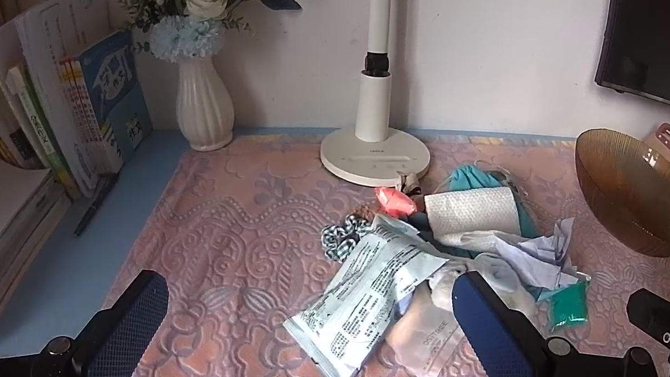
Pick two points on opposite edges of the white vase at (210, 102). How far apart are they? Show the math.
Real size ~ 8.7 cm
Endpoints: (176, 107), (232, 100)
Apparent size = sqrt((232 - 176)**2 + (107 - 100)**2) = 56 px
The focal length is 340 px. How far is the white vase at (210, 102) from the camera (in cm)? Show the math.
Depth = focal length * real size / apparent size = 340 * 8.7 / 56 = 52.8 cm
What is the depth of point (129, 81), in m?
0.516
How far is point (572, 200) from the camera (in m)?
0.379
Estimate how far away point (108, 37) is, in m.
0.434
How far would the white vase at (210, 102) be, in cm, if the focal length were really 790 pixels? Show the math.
Depth = focal length * real size / apparent size = 790 * 8.7 / 56 = 122.7 cm
